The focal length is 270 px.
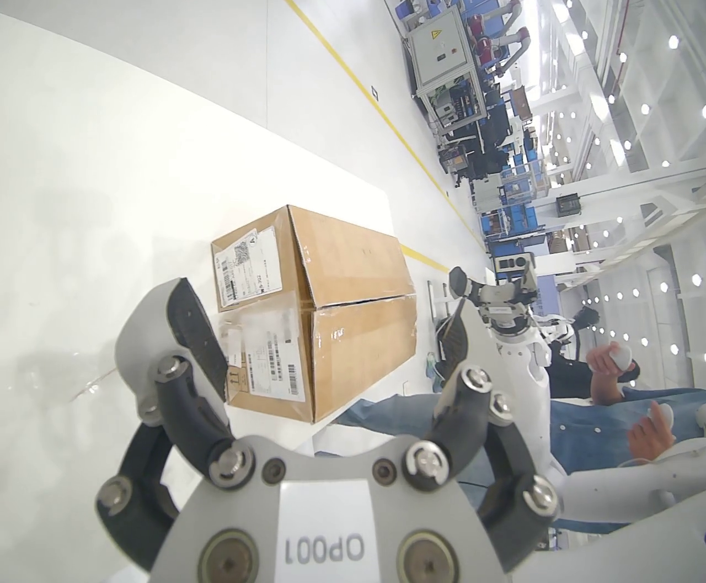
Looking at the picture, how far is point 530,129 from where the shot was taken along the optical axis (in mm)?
5612

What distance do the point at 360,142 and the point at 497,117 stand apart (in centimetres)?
388.1

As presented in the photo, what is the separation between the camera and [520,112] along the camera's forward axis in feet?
17.15

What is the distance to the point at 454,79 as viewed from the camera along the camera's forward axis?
3601 millimetres

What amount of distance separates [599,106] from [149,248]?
800.3cm

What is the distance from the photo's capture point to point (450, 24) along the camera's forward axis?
350.7 cm

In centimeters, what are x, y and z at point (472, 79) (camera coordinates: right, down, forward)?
(199.6, -301.3, 365.2)

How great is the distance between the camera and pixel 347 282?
33.0 centimetres

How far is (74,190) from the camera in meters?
0.26

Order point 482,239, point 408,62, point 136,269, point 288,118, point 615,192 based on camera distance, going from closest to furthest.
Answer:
1. point 136,269
2. point 288,118
3. point 408,62
4. point 615,192
5. point 482,239

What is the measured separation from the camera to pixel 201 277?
364mm

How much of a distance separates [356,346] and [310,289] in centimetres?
10.3

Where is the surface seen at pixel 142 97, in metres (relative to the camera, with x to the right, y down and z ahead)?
(-0.254, -0.248, 0.326)

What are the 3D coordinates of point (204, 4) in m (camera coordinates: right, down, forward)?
(-0.622, -1.341, 1.134)

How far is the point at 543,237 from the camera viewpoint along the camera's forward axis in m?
6.15

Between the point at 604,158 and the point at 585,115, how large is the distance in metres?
1.00

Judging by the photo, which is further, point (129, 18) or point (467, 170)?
point (467, 170)

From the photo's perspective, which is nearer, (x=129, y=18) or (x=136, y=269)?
(x=136, y=269)

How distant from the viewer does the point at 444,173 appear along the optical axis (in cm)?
492.9

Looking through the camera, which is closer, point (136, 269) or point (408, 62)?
point (136, 269)

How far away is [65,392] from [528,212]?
25.494 feet

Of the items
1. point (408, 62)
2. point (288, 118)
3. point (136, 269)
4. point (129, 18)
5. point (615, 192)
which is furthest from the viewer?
point (615, 192)

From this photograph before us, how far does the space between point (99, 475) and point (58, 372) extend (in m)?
0.11
